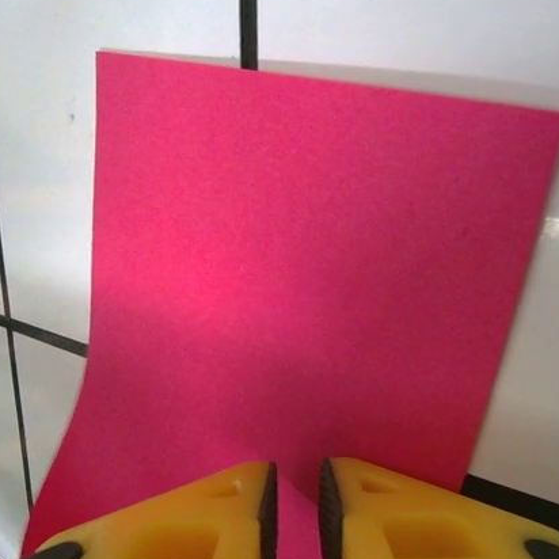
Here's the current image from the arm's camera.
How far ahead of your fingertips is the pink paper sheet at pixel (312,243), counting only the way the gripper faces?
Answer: 1.3 centimetres
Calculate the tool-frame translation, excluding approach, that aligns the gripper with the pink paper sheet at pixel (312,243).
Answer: 0.2 centimetres to the right, 4.0 centimetres up
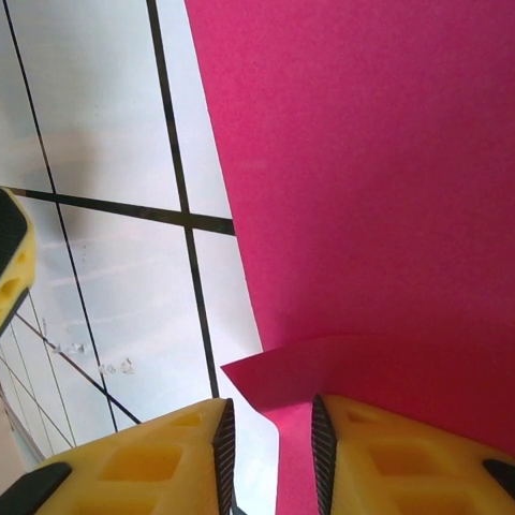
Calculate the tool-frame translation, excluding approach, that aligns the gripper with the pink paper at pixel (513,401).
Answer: 3.5 centimetres to the right, 2.6 centimetres up
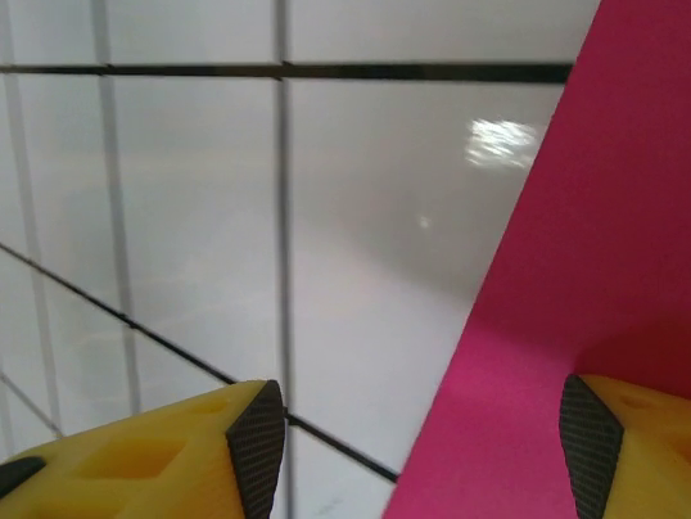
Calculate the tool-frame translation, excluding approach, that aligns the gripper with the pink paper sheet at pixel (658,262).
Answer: 3.8 centimetres to the right, 2.9 centimetres up
